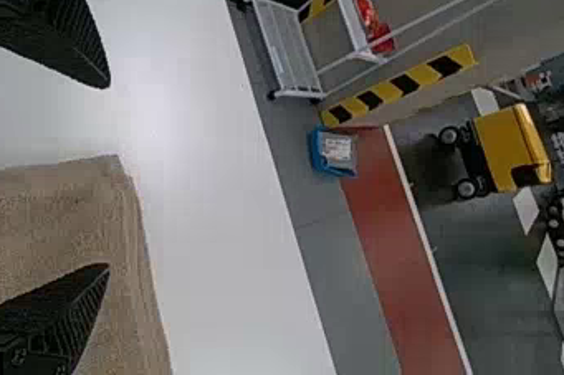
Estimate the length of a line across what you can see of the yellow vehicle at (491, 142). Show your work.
True size ≈ 71.8 cm
Endpoints: (483, 115), (507, 191)
Size in pixels = √((507 - 483)² + (191 - 115)²) = 80 px
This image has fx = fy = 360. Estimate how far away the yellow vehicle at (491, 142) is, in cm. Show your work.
Depth = focal length × true size / size in pixels = 360 × 71.8 / 80 = 323.1 cm
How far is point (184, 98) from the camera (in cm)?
34.2
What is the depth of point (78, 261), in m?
0.23
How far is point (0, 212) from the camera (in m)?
0.20
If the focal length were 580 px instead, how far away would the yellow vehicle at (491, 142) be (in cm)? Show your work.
Depth = focal length × true size / size in pixels = 580 × 71.8 / 80 = 520.5 cm
